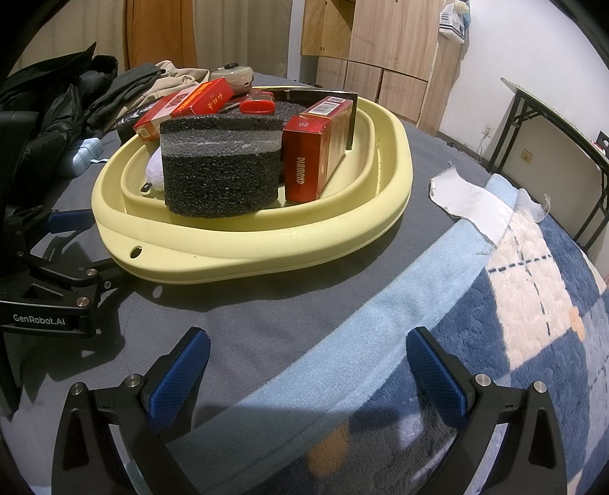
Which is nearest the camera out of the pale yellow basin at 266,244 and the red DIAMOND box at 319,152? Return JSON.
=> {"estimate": "pale yellow basin"}
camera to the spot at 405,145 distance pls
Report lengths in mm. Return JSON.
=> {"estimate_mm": 160}
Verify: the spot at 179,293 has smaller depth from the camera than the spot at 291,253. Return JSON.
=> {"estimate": false}
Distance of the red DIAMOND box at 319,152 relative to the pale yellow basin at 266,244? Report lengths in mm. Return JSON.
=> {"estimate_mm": 61}
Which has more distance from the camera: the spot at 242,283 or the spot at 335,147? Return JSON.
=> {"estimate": "spot at 335,147"}
